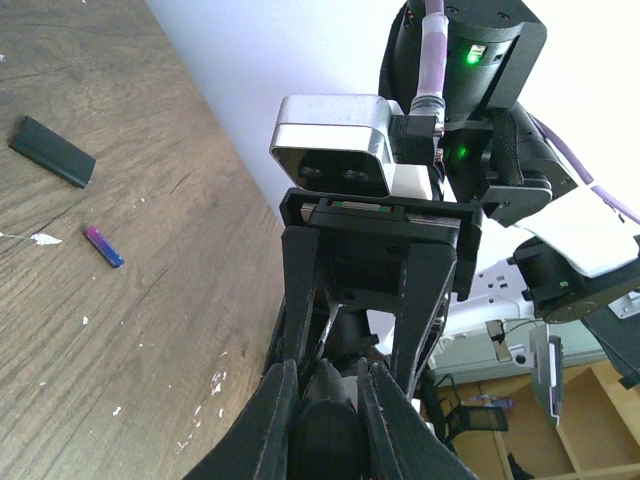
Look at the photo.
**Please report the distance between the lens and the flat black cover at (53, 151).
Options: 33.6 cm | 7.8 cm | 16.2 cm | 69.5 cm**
33.6 cm

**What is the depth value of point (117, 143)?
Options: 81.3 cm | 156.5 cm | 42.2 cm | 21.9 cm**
42.2 cm

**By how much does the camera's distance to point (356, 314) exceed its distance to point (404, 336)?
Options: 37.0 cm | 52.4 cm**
37.0 cm

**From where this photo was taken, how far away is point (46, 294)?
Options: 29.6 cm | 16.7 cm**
29.6 cm

